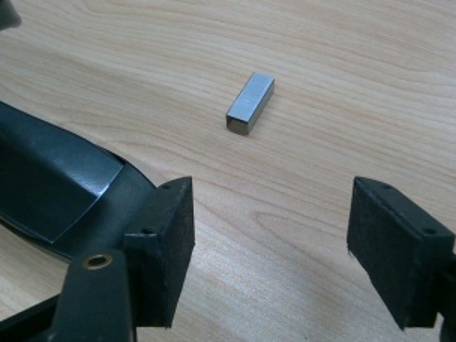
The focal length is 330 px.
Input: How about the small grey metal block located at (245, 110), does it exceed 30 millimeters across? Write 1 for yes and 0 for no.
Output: 0
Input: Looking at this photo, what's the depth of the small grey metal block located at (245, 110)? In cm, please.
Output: 16.5 centimeters
